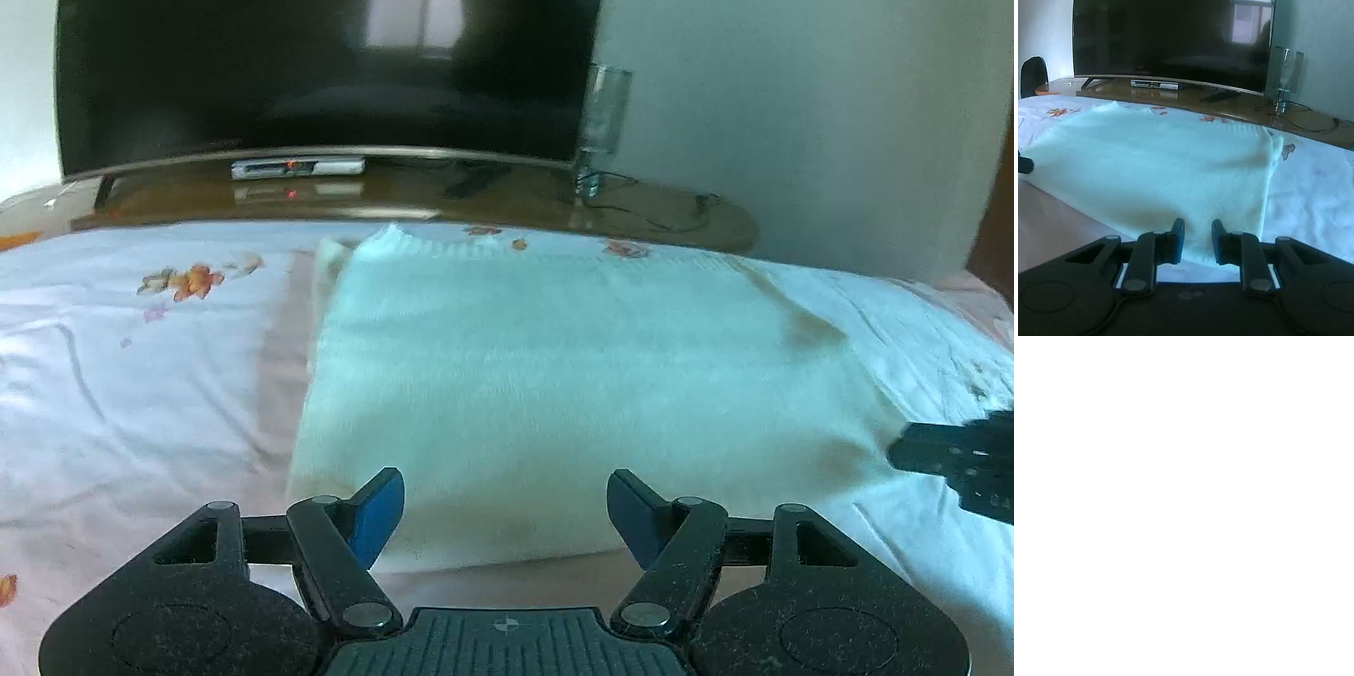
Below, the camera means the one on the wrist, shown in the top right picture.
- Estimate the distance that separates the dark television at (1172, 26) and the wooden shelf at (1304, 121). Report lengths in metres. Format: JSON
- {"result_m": 0.693}
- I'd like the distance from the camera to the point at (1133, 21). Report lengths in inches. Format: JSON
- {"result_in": 33.5}
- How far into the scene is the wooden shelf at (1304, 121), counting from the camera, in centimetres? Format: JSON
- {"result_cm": 74.4}
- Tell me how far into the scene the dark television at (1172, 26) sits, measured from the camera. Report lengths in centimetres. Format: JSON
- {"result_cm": 79.4}
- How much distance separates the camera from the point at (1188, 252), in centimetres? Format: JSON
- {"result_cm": 16.6}
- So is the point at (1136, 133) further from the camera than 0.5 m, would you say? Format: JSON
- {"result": false}
